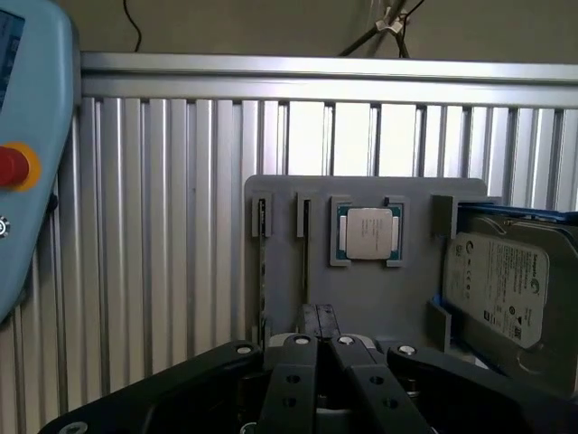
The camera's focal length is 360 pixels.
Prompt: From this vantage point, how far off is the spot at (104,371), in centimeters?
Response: 32.6 cm

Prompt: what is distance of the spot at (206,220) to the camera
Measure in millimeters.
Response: 314 mm

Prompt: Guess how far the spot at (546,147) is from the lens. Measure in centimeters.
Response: 30.9 cm

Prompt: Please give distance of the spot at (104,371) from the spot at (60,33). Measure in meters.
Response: 0.285 m

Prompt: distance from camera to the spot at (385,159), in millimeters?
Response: 308 mm

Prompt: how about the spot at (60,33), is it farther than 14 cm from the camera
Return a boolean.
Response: true

